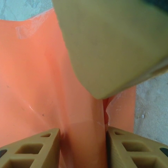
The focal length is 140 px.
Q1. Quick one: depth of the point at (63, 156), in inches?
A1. 3.4 in

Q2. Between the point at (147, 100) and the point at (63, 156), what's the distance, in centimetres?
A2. 9.3 cm

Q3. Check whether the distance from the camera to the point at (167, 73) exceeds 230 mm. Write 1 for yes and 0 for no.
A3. 0

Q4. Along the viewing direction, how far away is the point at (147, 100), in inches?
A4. 5.2 in

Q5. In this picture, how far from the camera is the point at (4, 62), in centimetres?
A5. 13.5 cm

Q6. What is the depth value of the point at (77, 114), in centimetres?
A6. 7.8 cm

